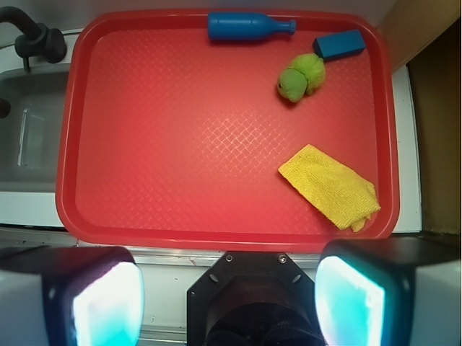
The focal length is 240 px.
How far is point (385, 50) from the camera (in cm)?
29.1
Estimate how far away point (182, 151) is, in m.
0.30
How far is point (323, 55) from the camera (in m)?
0.29
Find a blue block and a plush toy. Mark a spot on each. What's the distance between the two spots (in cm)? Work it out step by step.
Blue block: at (339, 45), depth ≈ 29.4 cm
Plush toy: at (301, 76), depth ≈ 28.4 cm
Offset across the image ≈ 7.4 cm
Depth offset = 29.4 - 28.4 = 1.0 cm
Straight-line distance = √(offset across the image² + depth offset²) = √(7.4² + 1.0²) = 7.5 cm
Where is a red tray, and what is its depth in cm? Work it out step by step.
Pixel: (180, 216)
Opposite edges: (63, 124), (395, 134)
Size in the image = √((395 - 63)² + (134 - 124)²) = 332 px
Real size ≈ 42.0 cm
Distance = focal length × real size / size in the image = 240 × 42.0 / 332 = 30.4 cm
